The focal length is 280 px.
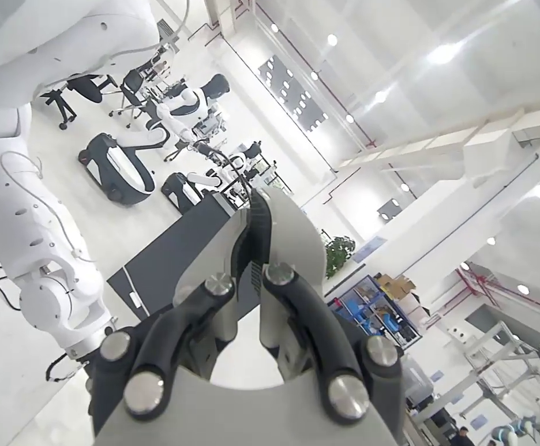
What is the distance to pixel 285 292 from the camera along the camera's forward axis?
0.280 feet

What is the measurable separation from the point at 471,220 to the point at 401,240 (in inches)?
41.66

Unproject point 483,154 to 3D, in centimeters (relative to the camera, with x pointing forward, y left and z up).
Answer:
(414.6, -312.3, 98.7)

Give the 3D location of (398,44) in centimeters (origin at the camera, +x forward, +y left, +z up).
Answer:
(465.8, -224.0, 302.7)

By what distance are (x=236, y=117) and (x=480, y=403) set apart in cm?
770.0

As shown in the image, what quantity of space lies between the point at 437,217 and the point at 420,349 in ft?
9.656

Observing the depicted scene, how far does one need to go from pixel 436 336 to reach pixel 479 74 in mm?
4962

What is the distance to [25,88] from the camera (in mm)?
272

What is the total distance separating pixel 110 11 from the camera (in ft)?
0.670

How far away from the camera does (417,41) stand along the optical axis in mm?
4335

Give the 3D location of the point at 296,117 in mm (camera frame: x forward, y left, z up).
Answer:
(7661, -844, 2939)

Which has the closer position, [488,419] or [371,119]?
[488,419]

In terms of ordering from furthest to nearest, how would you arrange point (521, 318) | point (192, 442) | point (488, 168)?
1. point (521, 318)
2. point (488, 168)
3. point (192, 442)

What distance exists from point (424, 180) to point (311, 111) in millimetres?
3354

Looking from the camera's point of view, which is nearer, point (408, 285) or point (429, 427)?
point (429, 427)

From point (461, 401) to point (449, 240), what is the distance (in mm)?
2702

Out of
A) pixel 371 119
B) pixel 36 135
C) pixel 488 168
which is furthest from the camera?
pixel 371 119

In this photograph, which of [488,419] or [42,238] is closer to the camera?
[42,238]

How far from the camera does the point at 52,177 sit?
192.6cm

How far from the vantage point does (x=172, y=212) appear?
360.7 centimetres

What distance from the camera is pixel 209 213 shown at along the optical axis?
1.625 m

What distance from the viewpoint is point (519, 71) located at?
3706 millimetres

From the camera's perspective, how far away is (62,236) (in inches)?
13.50
